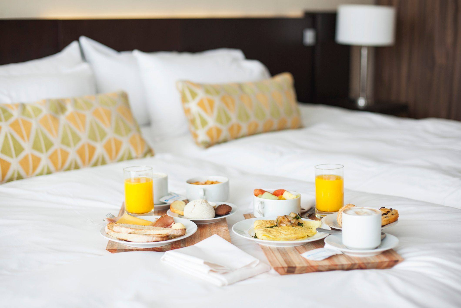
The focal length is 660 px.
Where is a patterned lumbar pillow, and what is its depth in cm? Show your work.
Pixel: (239, 108)
Edges: (185, 113), (297, 103)
Span in pixels = √((297 - 185)² + (113 - 103)²) = 112 px
Physical span ≈ 45.4 cm
Distance from the camera = focal length × physical span / span in pixels = 660 × 45.4 / 112 = 267.5 cm
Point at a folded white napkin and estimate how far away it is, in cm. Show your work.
Pixel: (216, 261)
Edges: (163, 255), (270, 268)
Span in pixels = √((270 - 163)² + (268 - 255)²) = 108 px
Physical span ≈ 25.1 cm
Distance from the camera = focal length × physical span / span in pixels = 660 × 25.1 / 108 = 153.4 cm
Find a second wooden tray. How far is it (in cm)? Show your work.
Pixel: (330, 263)
Edges: (265, 255), (401, 261)
Span in pixels = √((401 - 265)² + (261 - 255)²) = 136 px
Physical span ≈ 31.2 cm
Distance from the camera = focal length × physical span / span in pixels = 660 × 31.2 / 136 = 151.4 cm
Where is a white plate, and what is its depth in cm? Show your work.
Pixel: (249, 230)
Edges: (232, 228), (326, 236)
Span in pixels = √((326 - 232)² + (236 - 228)²) = 94 px
Physical span ≈ 23.3 cm
Distance from the camera = focal length × physical span / span in pixels = 660 × 23.3 / 94 = 163.6 cm
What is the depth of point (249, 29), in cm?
340.9
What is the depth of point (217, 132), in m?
2.616
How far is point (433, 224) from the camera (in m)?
1.718
